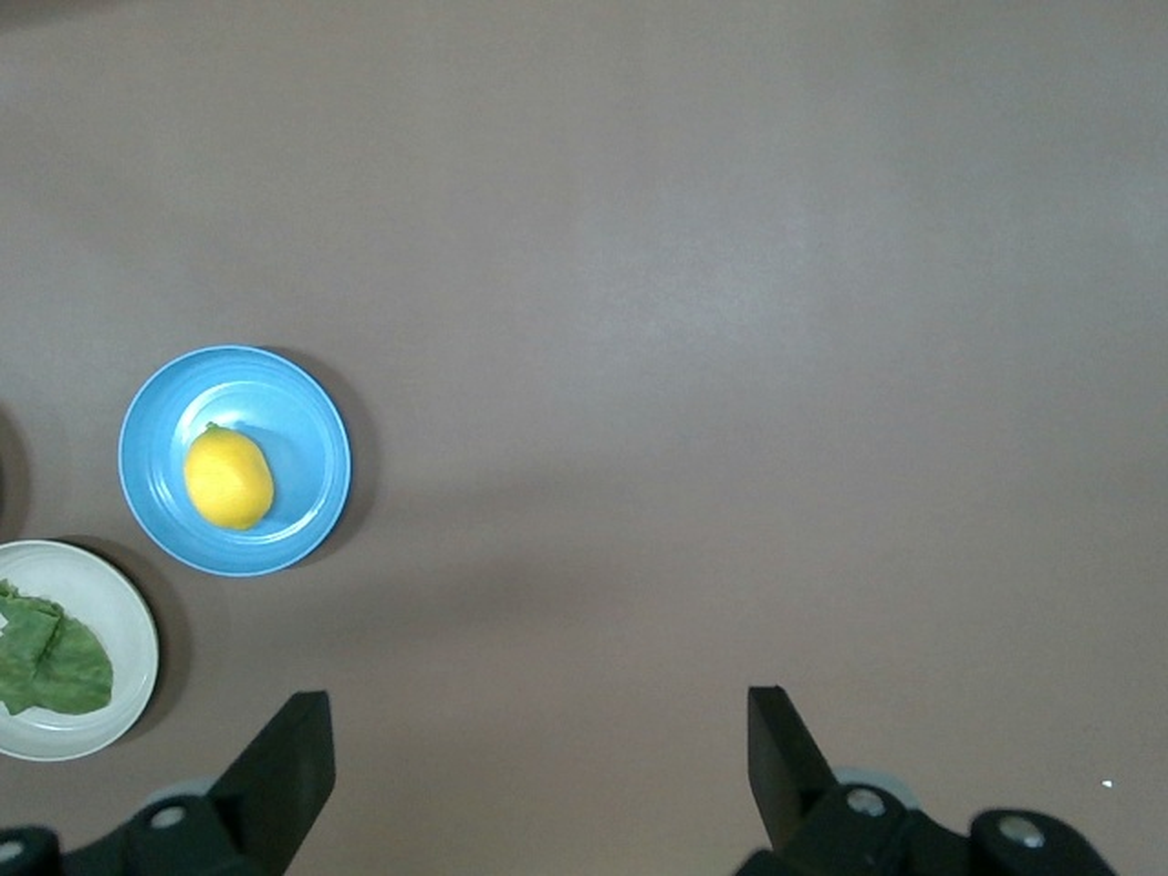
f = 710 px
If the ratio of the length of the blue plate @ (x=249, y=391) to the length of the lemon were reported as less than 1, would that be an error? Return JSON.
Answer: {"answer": "yes"}
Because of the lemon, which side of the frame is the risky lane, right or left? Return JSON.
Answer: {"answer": "left"}
